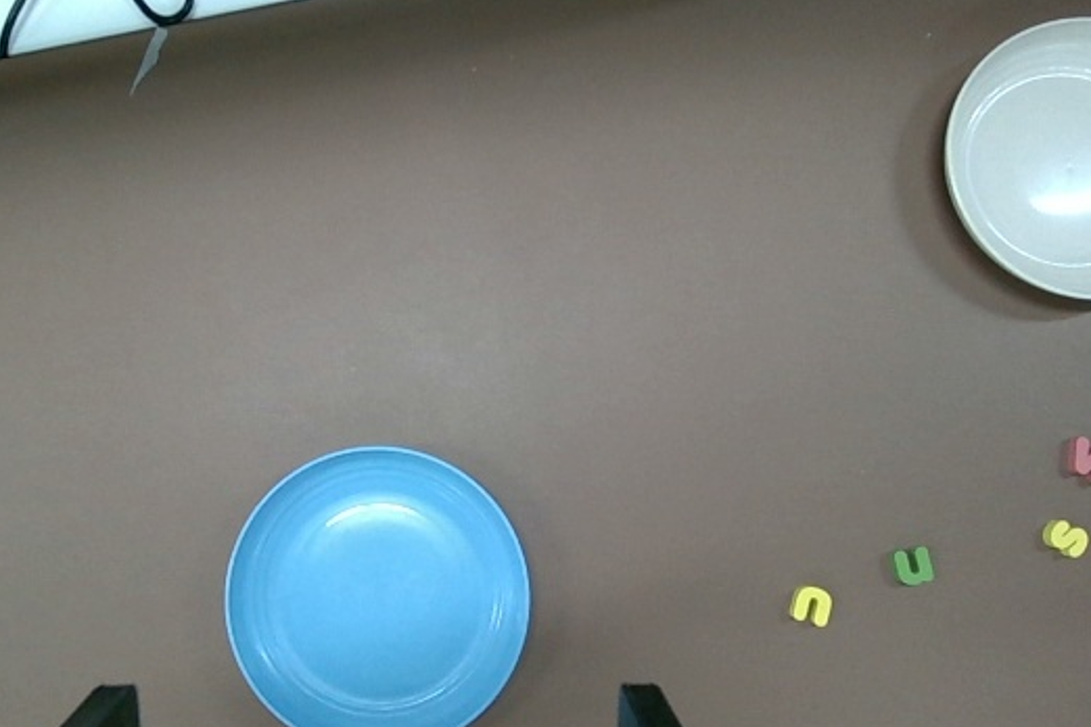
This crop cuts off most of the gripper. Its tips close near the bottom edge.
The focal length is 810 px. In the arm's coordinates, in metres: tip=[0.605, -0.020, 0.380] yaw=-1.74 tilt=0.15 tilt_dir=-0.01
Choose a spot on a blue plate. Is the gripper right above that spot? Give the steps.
Blue plate: at (377, 579)
Spot straight below the gripper: (434, 523)
Offset right in the image ≈ -0.038 m
Offset up in the image ≈ -0.036 m
Image right, in the arm's axes = (cos(yaw), sin(yaw)) = (cos(-1.74), sin(-1.74)) = (-0.168, -0.986)
Image up, in the arm's axes = (-sin(yaw), cos(yaw)) = (0.986, -0.168)
Move = offset right * image right + offset up * image up = -0.038 * (-0.168, -0.986) + (-0.036) * (0.986, -0.168) = (-0.029, 0.044) m
Target = tip + move = (0.605, -0.020) + (-0.029, 0.044) = (0.576, 0.024) m
Length of the move = sqrt((-0.029)^2 + 0.044^2) = 0.053 m
Lined up (within 0.02 m)? 0.053 >= 0.02, so no
